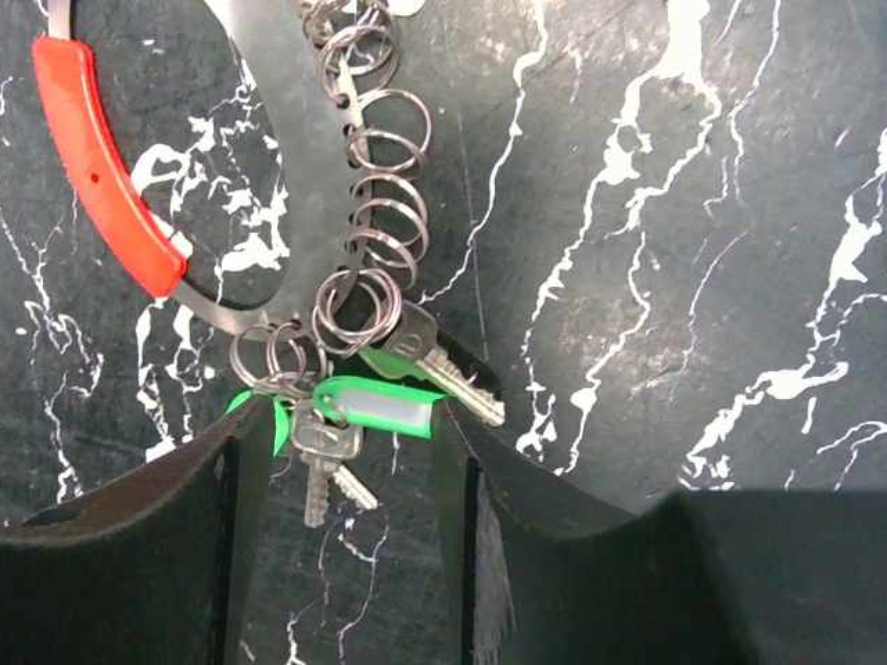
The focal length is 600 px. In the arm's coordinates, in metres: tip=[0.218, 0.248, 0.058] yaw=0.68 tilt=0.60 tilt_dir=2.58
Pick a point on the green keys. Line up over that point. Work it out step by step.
Green keys: at (374, 405)
Going straight down, the gripper lands at: (381, 358)
Gap right in the image ≈ -0.001 m
Gap up in the image ≈ -0.014 m
Image right, in the arm's axes = (cos(yaw), sin(yaw)) = (cos(0.68), sin(0.68)) = (0.778, 0.629)
Image up, in the arm's axes = (-sin(yaw), cos(yaw)) = (-0.629, 0.778)
Move = gap right × image right + gap up × image up = -0.001 × (0.778, 0.629) + (-0.014) × (-0.629, 0.778) = (0.008, -0.012) m
New position = tip + move = (0.218, 0.248) + (0.008, -0.012) = (0.226, 0.236) m
Distance to move = √(0.008² + (-0.012)²) = 0.014 m
Lined up before moving (within 0.02 m)? 0.014 < 0.02, so yes
